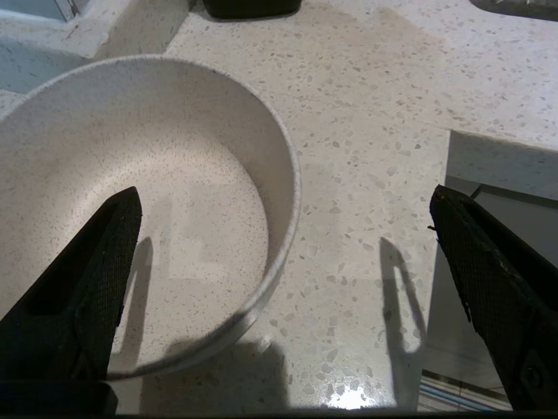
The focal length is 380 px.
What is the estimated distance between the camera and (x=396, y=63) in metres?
0.228

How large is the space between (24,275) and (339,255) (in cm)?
13.0

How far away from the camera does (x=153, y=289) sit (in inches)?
6.36

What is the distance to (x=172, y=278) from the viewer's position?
16.4 cm

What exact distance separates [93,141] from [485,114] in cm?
20.0

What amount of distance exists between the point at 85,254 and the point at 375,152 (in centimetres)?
15.1

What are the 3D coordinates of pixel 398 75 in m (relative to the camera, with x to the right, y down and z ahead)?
(0.068, -0.077, 0.223)

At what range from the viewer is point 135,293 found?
161mm

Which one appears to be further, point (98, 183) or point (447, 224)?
point (98, 183)

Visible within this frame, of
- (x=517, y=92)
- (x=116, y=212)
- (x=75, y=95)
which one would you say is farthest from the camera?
(x=517, y=92)

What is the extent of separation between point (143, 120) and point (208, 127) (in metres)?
0.030

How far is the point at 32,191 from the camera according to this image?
0.149 metres

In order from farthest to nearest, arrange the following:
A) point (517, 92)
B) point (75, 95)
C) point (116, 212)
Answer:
1. point (517, 92)
2. point (75, 95)
3. point (116, 212)

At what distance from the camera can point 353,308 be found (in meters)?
0.161

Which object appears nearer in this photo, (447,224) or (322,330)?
(447,224)

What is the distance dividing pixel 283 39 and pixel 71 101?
0.463 ft

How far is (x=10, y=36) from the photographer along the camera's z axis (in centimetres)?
18.0

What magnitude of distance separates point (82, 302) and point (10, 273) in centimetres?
8.2

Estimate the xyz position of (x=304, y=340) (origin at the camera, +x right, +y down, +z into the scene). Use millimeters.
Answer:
(10, 54, 155)

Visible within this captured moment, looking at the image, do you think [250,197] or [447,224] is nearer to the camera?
[447,224]

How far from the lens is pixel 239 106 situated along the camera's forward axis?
6.16 inches

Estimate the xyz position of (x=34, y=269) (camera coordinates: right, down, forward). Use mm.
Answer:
(-100, 24, 146)

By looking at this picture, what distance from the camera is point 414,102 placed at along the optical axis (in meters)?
0.214
